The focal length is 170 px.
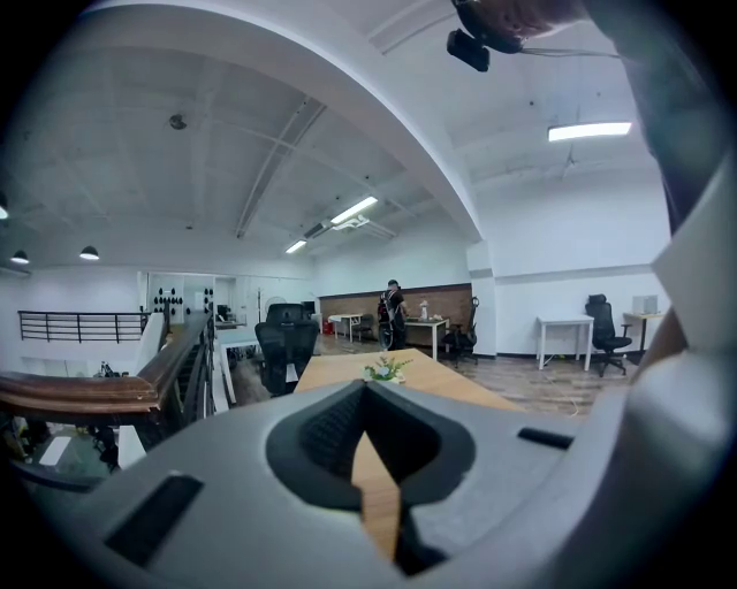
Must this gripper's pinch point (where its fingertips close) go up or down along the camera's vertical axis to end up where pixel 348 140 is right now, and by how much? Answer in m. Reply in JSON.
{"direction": "up", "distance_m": 2.221}

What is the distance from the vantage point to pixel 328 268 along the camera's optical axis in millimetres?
5879

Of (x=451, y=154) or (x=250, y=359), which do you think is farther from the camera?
(x=250, y=359)

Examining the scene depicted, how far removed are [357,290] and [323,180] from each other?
3.061 m

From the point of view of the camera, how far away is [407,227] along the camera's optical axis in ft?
13.036

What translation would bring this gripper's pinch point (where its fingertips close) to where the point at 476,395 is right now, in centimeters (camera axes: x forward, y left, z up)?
(44.2, -41.3, -33.8)

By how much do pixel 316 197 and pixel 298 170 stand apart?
853 millimetres

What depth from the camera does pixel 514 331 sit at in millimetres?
2457

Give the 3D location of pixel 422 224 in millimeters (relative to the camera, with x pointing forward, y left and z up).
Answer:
(3709, -1250, 1583)

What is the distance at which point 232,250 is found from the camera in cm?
426.6

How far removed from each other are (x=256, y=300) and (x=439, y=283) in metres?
5.086

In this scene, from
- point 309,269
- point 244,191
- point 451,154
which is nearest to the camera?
point 451,154

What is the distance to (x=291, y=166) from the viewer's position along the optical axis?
2.239 m

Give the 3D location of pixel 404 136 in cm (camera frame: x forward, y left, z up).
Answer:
(84.8, -23.4, 98.5)

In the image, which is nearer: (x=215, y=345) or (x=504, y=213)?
(x=504, y=213)

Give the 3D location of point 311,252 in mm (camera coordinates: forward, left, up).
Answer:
(5980, 1993, 1498)

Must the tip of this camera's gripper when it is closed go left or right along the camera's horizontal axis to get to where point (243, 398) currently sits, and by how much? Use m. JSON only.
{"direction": "left", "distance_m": 1.504}

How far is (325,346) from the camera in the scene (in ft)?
13.960

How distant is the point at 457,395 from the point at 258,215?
193.64 inches

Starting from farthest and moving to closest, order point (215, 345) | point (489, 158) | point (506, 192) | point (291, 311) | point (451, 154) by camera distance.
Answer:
point (215, 345) → point (506, 192) → point (489, 158) → point (451, 154) → point (291, 311)

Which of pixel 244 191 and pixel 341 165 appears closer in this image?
pixel 341 165

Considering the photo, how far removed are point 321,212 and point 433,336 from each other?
3.717m

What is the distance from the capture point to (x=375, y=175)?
108.67 inches

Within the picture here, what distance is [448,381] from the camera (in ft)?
2.311

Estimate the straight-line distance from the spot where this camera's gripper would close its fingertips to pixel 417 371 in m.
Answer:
0.885

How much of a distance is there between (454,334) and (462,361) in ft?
1.877

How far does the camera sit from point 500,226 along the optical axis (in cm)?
253.5
